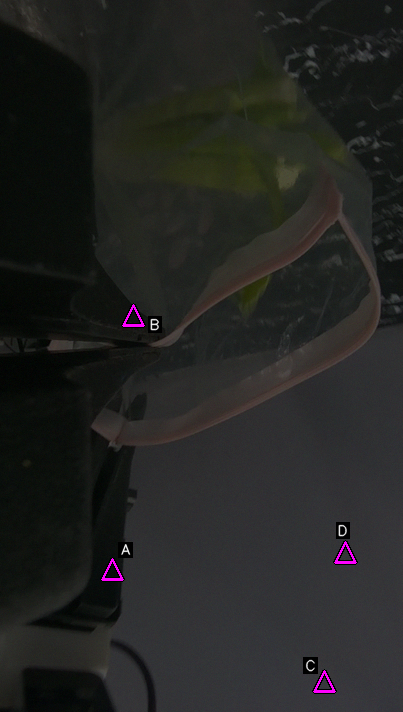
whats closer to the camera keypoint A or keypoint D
Keypoint A.
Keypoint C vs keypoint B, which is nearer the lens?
Keypoint B.
